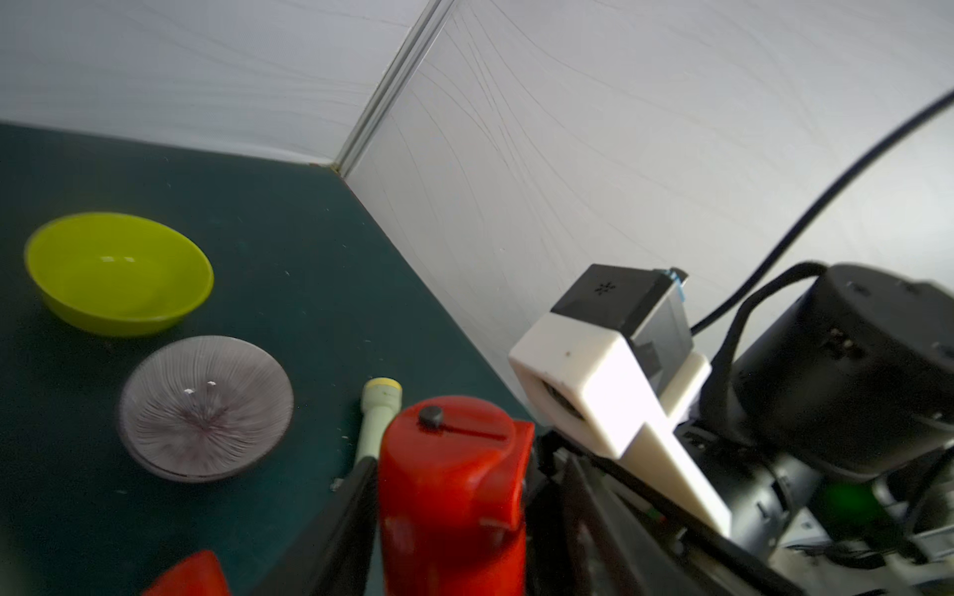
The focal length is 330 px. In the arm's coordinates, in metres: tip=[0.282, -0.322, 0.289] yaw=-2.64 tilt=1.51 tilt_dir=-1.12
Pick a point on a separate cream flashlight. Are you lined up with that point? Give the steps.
Separate cream flashlight: pixel (379, 413)
Going straight down, the gripper lands at: (471, 476)
Offset right in the picture ~ 0.067 m (as if seen from straight overhead; perspective puts the point's pixel left of the landing spot)
Offset up in the picture ~ 0.206 m
Picture right, in the arm's axes = (cos(yaw), sin(yaw)) = (cos(-2.64), sin(-2.64)) = (-0.877, -0.481)
Picture up, in the arm's axes = (-sin(yaw), cos(yaw)) = (0.481, -0.877)
Move = offset right * picture right + offset up * picture up = 0.067 * (-0.877, -0.481) + 0.206 * (0.481, -0.877) = (0.040, -0.213) m
Goal = tip + move = (0.282, -0.322) + (0.040, -0.213) = (0.322, -0.535) m
Length of the move = sqrt(0.040**2 + (-0.213)**2) = 0.217 m
Lined up (within 0.02 m)? 0.217 >= 0.02, so no
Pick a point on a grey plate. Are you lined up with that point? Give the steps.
Grey plate: pixel (206, 407)
Going straight down, the gripper lands at: (471, 476)
Offset right in the picture ~ -0.082 m
Offset up in the picture ~ 0.143 m
Picture right, in the arm's axes = (cos(yaw), sin(yaw)) = (cos(-2.64), sin(-2.64)) = (-0.877, -0.481)
Picture up, in the arm's axes = (-sin(yaw), cos(yaw)) = (0.481, -0.877)
Move = offset right * picture right + offset up * picture up = -0.082 * (-0.877, -0.481) + 0.143 * (0.481, -0.877) = (0.141, -0.086) m
Goal = tip + move = (0.282, -0.322) + (0.141, -0.086) = (0.423, -0.408) m
Length of the move = sqrt(0.141**2 + (-0.086)**2) = 0.165 m
Lined up (within 0.02 m)? 0.165 >= 0.02, so no
